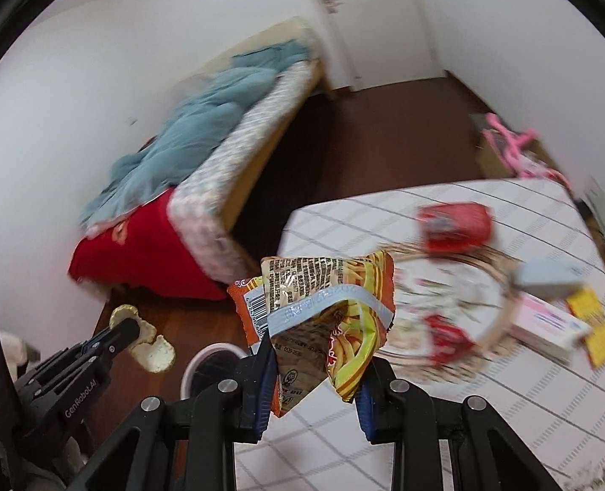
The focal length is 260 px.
Question: Can you tell me which is farther away, point (475, 223) or point (434, 262)?
Answer: Point (434, 262)

Question: Where along the depth axis is point (479, 182), counting from the camera in centimetres?
Answer: About 38.7 cm

Question: If I'm looking through this camera, how far away is point (99, 163) in centimetres?
Answer: About 160.0 cm

